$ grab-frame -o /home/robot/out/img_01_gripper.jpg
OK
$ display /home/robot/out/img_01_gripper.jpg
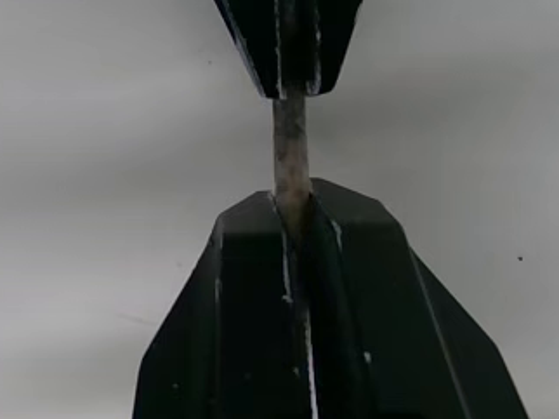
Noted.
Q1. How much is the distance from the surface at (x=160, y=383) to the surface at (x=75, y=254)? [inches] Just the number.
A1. 3

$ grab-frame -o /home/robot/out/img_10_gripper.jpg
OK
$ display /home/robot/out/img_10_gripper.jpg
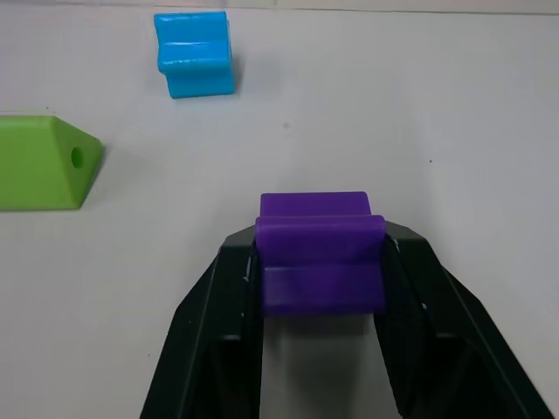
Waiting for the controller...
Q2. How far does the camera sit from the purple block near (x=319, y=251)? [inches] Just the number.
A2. 3

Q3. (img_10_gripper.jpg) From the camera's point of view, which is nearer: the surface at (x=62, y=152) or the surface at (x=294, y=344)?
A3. surface at (x=294, y=344)

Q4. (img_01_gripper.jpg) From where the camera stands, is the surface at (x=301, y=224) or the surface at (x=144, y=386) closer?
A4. surface at (x=144, y=386)

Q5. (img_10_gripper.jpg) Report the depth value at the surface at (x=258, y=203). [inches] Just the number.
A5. 5

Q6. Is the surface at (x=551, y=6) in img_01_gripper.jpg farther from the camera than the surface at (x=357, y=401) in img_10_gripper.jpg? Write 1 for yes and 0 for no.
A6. 1

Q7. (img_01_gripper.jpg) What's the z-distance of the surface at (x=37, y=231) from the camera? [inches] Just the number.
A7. 5

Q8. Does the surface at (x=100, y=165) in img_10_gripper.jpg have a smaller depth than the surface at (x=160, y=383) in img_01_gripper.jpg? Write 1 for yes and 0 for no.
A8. 0

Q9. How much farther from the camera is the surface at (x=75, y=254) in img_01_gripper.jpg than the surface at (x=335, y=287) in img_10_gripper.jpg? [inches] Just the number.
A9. 2

